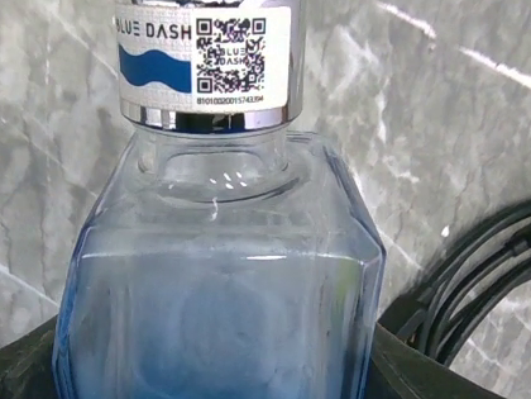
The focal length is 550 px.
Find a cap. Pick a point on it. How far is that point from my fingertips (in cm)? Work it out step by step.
Where the fingertips would meet: at (216, 313), depth ≈ 14.9 cm
Cap: at (210, 38), depth ≈ 8.1 cm
Forward = object depth − fingertip depth = 8.1 − 14.9 = -6.8 cm
Right of the fingertips ≈ 0.2 cm
Down from the fingertips ≈ -4.9 cm
Straight-line distance = √(forward² + right² + down²) = √((-6.8)² + 0.2² + (-4.9)²) = 8.4 cm
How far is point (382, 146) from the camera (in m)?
0.22
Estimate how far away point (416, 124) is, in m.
0.22
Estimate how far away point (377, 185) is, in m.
0.22
